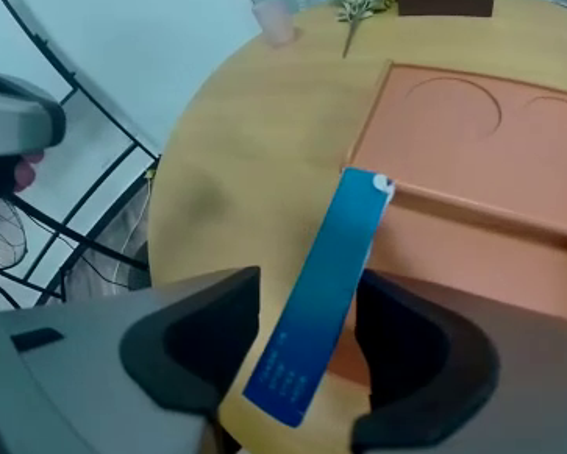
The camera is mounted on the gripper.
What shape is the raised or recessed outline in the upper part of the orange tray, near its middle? It is round, like a circle.
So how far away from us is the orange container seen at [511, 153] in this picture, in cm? 12.1 cm.
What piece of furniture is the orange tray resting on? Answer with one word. Table
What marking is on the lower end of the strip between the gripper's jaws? There are rows of small, light-coloured print on it.
